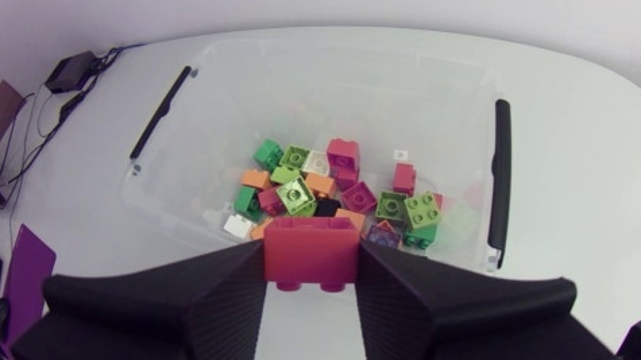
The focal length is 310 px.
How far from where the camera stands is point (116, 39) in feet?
2.208

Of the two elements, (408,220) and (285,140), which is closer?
(408,220)

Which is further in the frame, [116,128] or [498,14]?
[116,128]

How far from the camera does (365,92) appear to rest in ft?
0.902

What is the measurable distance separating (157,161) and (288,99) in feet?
0.480

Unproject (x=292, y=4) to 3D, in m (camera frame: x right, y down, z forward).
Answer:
(-0.053, -0.331, 0.511)

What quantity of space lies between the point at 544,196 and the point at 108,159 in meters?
0.725

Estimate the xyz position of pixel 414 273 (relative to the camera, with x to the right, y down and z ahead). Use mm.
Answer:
(20, 20, 62)

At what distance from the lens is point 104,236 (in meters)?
0.419

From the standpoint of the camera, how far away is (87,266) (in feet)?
1.311

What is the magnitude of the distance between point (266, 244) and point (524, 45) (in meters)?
0.574

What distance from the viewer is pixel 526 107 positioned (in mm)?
373

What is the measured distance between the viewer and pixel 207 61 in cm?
28.0

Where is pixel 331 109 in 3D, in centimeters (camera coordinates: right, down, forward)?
(1.1, -7.2, 31.0)

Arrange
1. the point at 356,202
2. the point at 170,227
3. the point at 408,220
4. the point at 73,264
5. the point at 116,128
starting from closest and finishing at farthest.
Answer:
the point at 170,227, the point at 408,220, the point at 356,202, the point at 73,264, the point at 116,128

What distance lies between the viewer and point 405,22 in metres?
0.490

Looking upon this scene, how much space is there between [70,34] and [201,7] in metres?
0.576

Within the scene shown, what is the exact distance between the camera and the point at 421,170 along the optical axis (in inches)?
13.88

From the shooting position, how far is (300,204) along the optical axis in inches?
13.20

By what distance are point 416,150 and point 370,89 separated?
95 mm

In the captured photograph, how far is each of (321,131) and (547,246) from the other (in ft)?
1.012

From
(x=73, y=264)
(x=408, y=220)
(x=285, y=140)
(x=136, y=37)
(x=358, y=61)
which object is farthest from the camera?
(x=136, y=37)

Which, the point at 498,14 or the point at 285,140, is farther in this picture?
the point at 498,14
